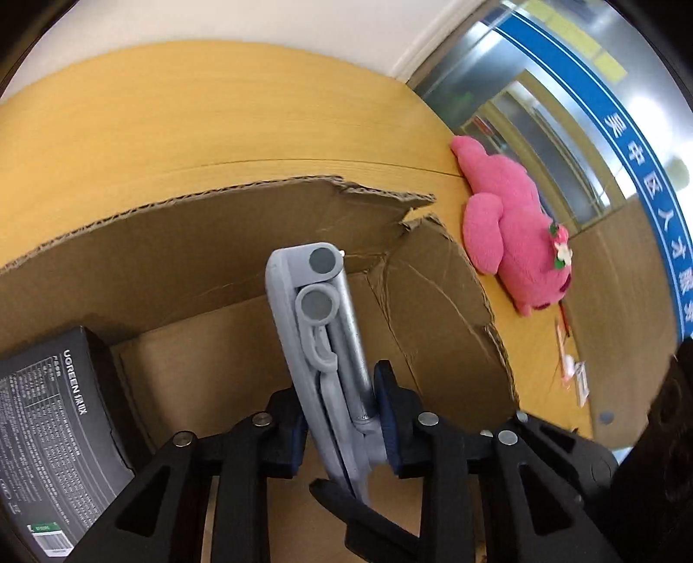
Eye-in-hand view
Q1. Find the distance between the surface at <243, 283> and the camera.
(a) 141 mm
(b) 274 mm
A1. a

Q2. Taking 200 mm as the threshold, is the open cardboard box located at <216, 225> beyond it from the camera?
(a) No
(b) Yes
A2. a

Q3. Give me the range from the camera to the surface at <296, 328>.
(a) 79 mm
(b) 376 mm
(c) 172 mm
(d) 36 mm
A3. a

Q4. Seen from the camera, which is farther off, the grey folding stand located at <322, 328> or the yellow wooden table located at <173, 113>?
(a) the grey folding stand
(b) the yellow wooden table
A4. b

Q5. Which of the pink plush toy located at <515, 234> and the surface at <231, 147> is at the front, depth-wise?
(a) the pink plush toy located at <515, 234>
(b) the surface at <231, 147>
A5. b

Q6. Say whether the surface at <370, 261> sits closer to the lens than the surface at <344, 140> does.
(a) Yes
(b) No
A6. a

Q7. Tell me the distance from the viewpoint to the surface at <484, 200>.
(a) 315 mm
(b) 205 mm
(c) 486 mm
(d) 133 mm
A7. a

